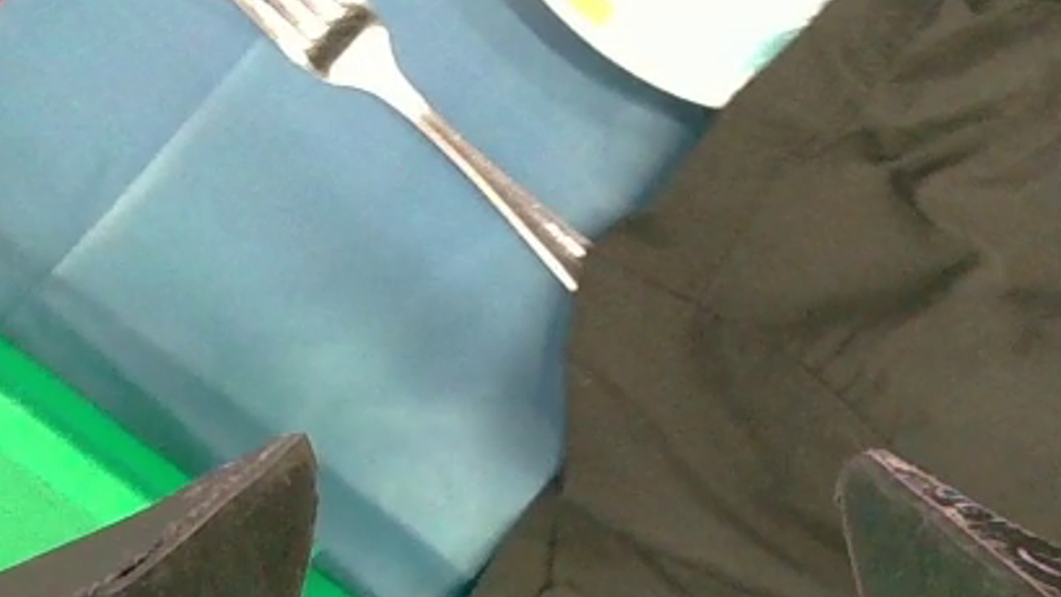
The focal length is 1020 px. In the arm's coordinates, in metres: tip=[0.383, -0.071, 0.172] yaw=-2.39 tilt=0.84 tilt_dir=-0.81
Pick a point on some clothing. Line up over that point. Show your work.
Clothing: at (1054, 227)
Where the gripper would land: (590, 403)
Gap right in the image ≈ 0.129 m
Gap up in the image ≈ 0.049 m
Image right, in the arm's axes = (cos(yaw), sin(yaw)) = (cos(-2.39), sin(-2.39)) = (-0.731, -0.683)
Image up, in the arm's axes = (-sin(yaw), cos(yaw)) = (0.683, -0.731)
Move = gap right * image right + gap up * image up = 0.129 * (-0.731, -0.683) + 0.049 * (0.683, -0.731) = (-0.061, -0.124) m
Target = tip + move = (0.383, -0.071) + (-0.061, -0.124) = (0.322, -0.195) m
Length of the move = sqrt((-0.061)^2 + (-0.124)^2) = 0.138 m
Already lined up (within 0.02 m)? 0.138 >= 0.02, so no
